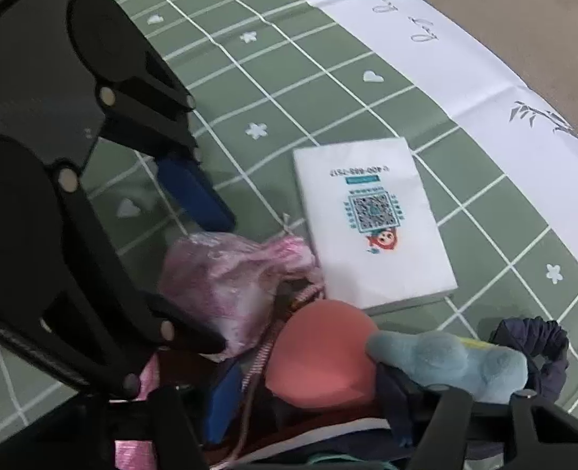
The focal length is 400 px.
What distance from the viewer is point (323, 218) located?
0.21 m

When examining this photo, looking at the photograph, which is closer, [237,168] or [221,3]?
[237,168]

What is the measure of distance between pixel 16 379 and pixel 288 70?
277mm

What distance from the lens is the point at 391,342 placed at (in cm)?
13.7

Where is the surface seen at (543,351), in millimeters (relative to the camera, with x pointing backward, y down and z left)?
(-171, 58, -132)

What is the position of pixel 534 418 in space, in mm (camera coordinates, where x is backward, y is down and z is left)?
(-69, 40, -54)

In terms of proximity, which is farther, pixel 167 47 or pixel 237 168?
pixel 167 47

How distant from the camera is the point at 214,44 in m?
0.30

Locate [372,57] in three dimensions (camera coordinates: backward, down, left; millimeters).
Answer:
(-285, -140, -63)

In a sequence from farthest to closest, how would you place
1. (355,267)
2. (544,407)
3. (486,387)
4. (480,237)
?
(480,237) → (355,267) → (486,387) → (544,407)

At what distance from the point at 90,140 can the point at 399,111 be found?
0.685 feet

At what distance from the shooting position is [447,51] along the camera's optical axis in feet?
0.96

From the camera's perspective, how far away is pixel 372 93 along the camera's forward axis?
26.8 cm

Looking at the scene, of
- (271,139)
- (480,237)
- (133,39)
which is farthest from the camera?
(271,139)

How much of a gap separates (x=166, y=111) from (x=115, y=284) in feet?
0.28

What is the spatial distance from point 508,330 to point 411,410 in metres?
0.11

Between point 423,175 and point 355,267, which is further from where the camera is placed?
point 423,175

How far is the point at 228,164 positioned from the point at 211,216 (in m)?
0.06

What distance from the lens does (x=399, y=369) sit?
0.416ft

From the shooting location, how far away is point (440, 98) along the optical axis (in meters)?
0.27

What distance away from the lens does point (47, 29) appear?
0.09 metres

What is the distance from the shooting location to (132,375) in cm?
10.8

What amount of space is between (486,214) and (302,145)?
0.12 meters
